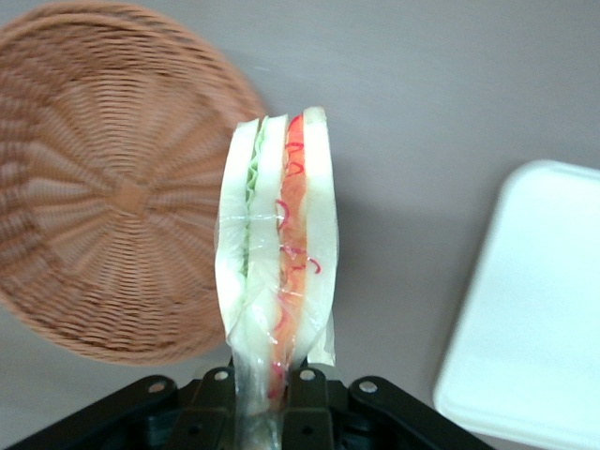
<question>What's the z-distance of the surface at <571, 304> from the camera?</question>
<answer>About 13.1 inches.</answer>
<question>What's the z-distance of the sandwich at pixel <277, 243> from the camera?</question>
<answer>About 5.2 inches.</answer>
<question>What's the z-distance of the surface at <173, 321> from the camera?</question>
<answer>About 13.4 inches.</answer>
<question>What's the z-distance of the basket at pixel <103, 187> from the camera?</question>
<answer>About 13.1 inches.</answer>
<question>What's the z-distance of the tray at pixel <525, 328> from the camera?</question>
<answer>About 13.5 inches.</answer>
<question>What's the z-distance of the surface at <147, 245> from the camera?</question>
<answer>About 13.5 inches.</answer>
